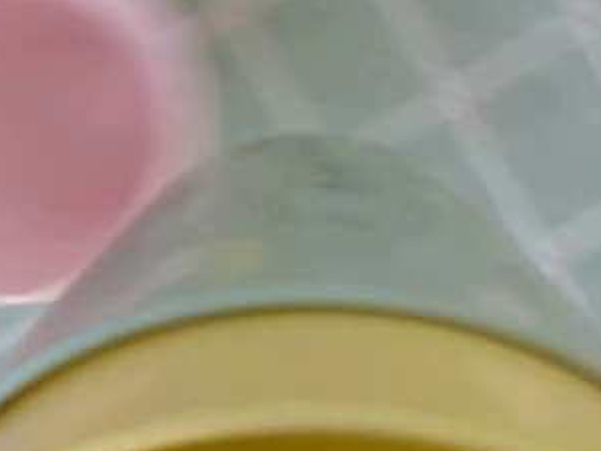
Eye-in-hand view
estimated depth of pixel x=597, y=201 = 33 cm.
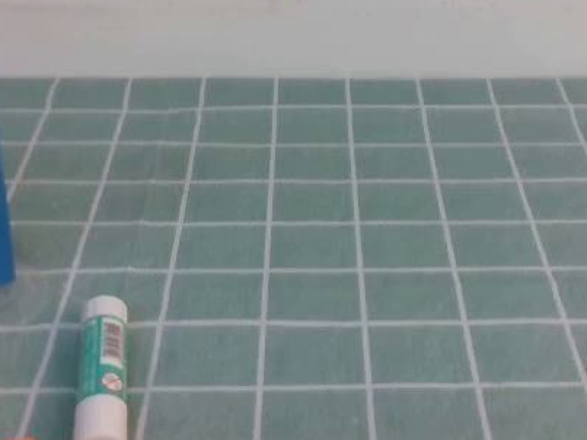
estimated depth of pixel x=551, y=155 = 51 cm.
